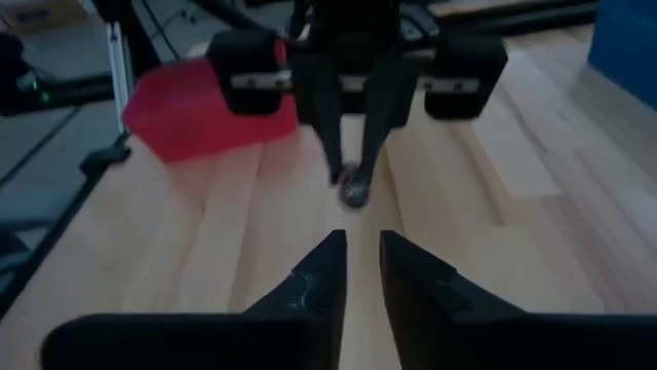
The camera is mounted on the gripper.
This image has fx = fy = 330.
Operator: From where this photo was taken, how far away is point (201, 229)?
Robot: 306 millimeters
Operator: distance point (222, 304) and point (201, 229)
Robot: 84 millimeters
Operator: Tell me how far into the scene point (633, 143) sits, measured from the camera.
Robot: 295 millimeters
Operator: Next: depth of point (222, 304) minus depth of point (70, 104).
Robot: -289 millimeters
